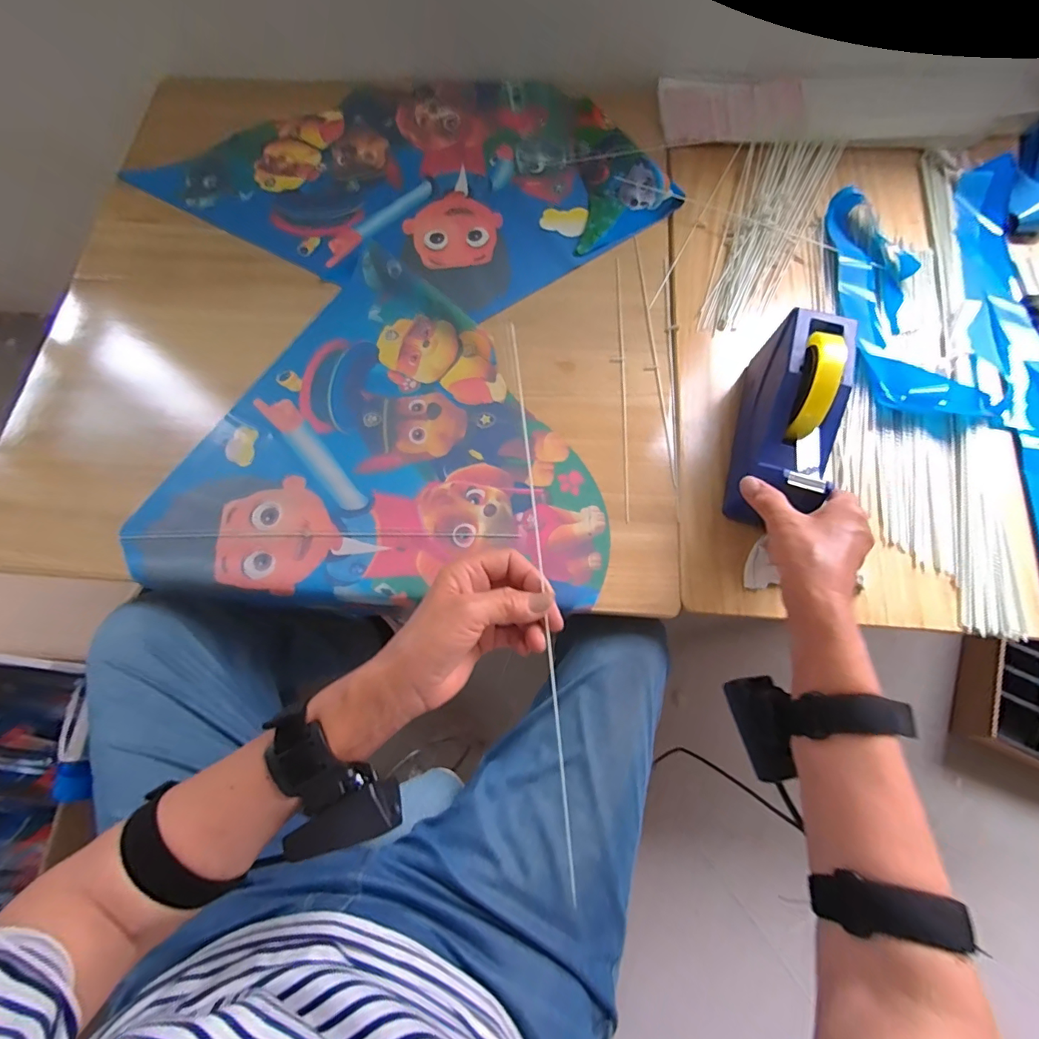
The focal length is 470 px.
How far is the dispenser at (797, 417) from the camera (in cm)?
45.8
